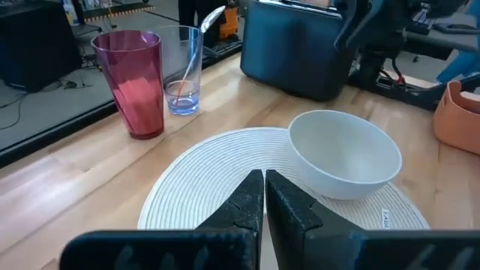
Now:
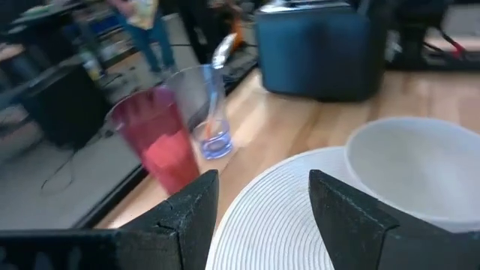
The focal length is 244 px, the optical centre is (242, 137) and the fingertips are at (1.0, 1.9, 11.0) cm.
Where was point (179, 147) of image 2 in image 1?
[152, 89]
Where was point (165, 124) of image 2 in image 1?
[145, 64]
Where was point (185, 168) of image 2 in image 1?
[152, 111]
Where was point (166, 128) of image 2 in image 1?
[146, 70]
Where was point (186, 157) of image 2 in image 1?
[155, 101]
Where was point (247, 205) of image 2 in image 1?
[197, 156]
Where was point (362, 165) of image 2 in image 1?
[302, 140]
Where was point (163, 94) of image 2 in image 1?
[150, 35]
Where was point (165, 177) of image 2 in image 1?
[132, 113]
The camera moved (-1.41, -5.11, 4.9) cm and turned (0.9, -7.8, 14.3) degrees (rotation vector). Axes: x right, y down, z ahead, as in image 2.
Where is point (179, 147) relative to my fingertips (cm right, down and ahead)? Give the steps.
Same point in image 1: (152, 89)
Lens distortion: small
With the camera's turn undone = (152, 89) rotated by (-0.9, 7.8, -14.3) degrees = (180, 113)
Disparity in y = 113 - 147 = -34 px
Pixels from centre = 113 - 137 = -24 px
Depth = (focal length · move down - pixels from centre · move ahead) / disparity = (244 · (-5.11) - (-24) · 4.9) / (-34) = (-1246.84 - (-117.6)) / (-34) = -1129.24 / (-34) = 33.2 cm
Right of the camera = (x - centre x) · depth / focal length = (179 - 242) · 33.2 / 244 = -8.6 cm
Down from the camera = (y - centre y) · depth / focal length = (147 - 137) · 33.2 / 244 = 1.4 cm
From the fingertips = (right, down, depth) - fingertips = (-8.6, 1.4, 33.2) - (1.0, 1.9, 11.0) = (-9.6, -0.5, 22.2) cm
Between the fingers? no
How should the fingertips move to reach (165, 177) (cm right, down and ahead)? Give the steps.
Same point in image 1: (132, 113)
Lens distortion: small
With the camera's turn undone = (132, 113) rotated by (-0.9, 7.8, -14.3) degrees = (168, 140)
Disparity in y = 140 - 177 = -37 px
Pixels from centre = 140 - 137 = 3 px
Depth = (focal length · move down - pixels from centre · move ahead) / disparity = (244 · (-5.11) - 3 · 4.9) / (-37) = (-1246.84 - 14.7) / (-37) = -1261.54 / (-37) = 34.1 cm
Right of the camera = (x - centre x) · depth / focal length = (165 - 242) · 34.1 / 244 = -10.8 cm
Down from the camera = (y - centre y) · depth / focal length = (177 - 137) · 34.1 / 244 = 5.6 cm
From the fingertips = (right, down, depth) - fingertips = (-10.8, 5.6, 34.1) - (1.0, 1.9, 11.0) = (-11.8, 3.7, 23.1) cm
Between the fingers? no
